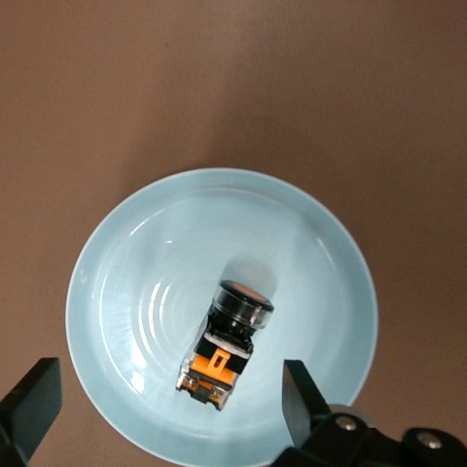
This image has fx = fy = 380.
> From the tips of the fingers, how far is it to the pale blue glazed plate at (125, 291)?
I'd put it at 8.7 cm.
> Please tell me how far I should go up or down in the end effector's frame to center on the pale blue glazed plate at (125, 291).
Shift 2.2 cm up.
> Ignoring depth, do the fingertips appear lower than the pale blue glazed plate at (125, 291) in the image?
Yes.
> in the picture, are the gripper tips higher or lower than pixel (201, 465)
The gripper tips are higher in the picture.
